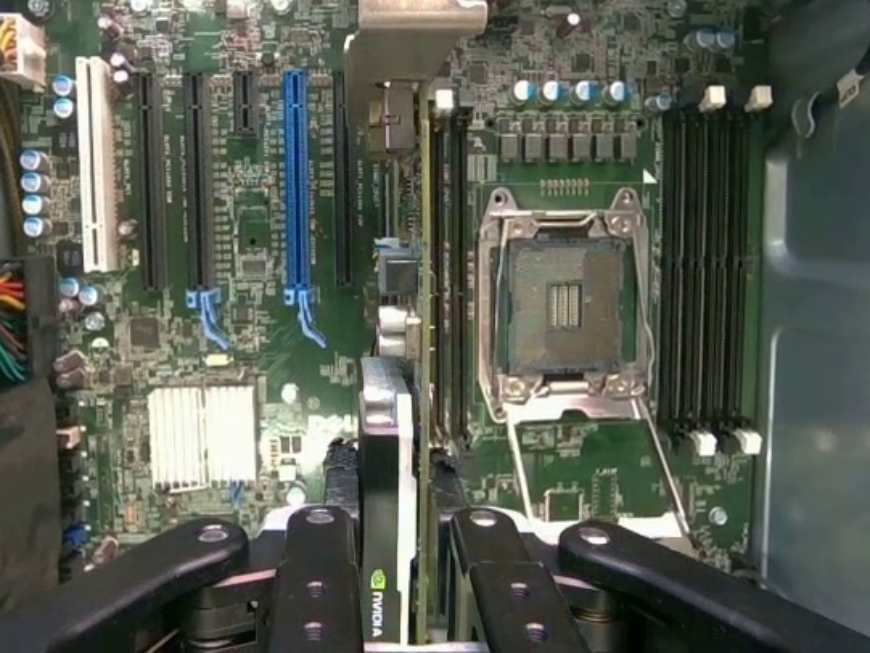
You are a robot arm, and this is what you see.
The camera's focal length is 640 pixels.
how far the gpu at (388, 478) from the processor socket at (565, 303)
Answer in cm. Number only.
17.2
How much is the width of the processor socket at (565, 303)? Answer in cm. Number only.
7.5
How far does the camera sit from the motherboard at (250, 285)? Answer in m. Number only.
0.272
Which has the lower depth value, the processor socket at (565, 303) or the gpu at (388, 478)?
gpu
